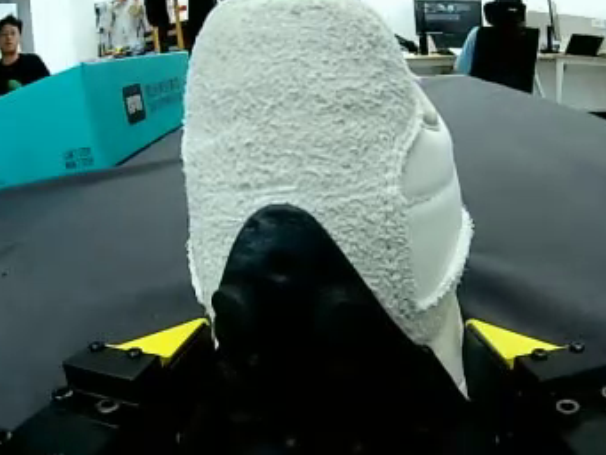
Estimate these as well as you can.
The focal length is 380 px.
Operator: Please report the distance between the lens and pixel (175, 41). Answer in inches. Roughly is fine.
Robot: 97 inches.
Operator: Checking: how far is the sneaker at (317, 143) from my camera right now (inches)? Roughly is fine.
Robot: 3 inches.
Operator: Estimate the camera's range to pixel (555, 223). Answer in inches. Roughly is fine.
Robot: 7 inches.
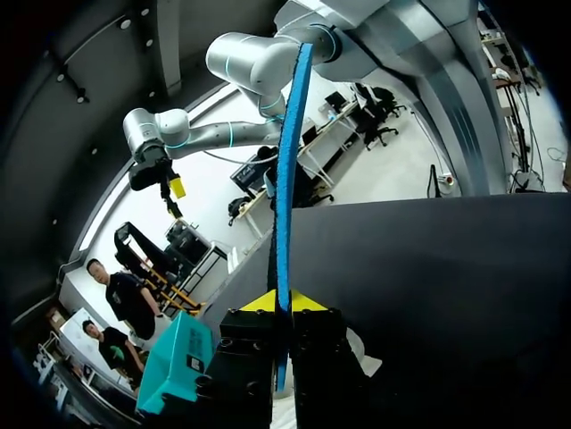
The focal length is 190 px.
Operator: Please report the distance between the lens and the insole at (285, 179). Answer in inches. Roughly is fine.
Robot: 3 inches.
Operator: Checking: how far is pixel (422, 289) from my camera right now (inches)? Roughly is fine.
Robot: 8 inches.
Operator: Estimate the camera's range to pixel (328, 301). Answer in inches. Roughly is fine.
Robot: 14 inches.
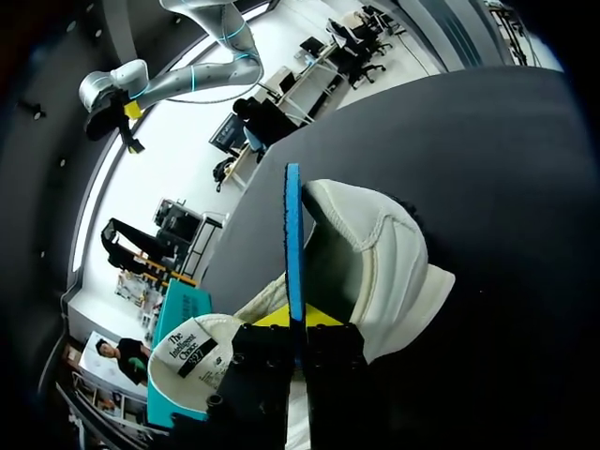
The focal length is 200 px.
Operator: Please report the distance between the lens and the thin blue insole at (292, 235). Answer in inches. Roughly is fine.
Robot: 4 inches.
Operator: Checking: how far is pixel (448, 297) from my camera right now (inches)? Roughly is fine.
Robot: 4 inches.
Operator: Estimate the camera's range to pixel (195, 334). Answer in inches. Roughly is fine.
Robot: 4 inches.
